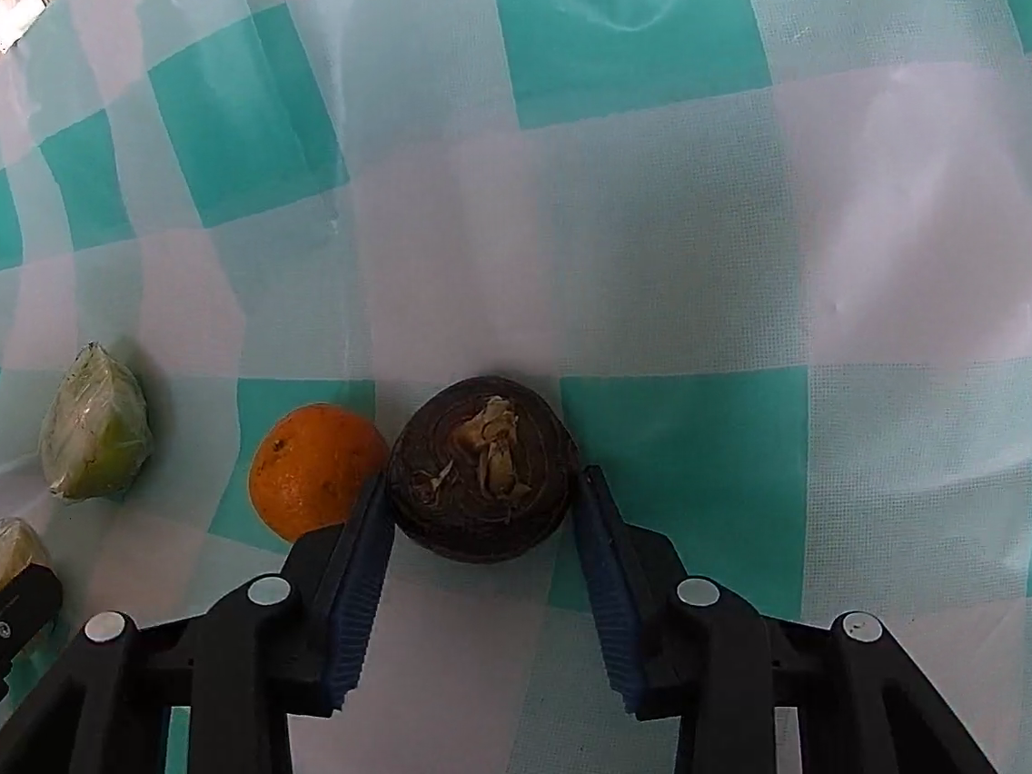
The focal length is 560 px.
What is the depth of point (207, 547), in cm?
15.8
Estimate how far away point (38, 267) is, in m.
0.219
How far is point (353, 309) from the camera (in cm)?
15.9
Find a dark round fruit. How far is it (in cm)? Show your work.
Pixel: (481, 470)
Opposite edges: (407, 533), (555, 415)
Apparent size = sqrt((555 - 407)**2 + (533 - 415)**2) = 189 px
True size ~ 4.0 cm
Depth = focal length * true size / apparent size = 560 * 4.0 / 189 = 11.9 cm
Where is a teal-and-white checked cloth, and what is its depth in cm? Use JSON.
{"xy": [763, 104], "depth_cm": 9.6}
